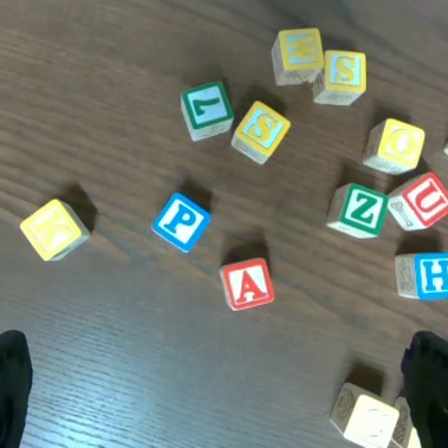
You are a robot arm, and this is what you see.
**Question:** Relative to the yellow-topped cube @ (298, 54), is the camera's pointing error a leftward one?
**Answer:** yes

**Question:** Turning the photo 90 degrees so its left edge becomes the bottom, would the yellow-topped cube @ (298, 54) be below or above the gripper?
**Answer:** above

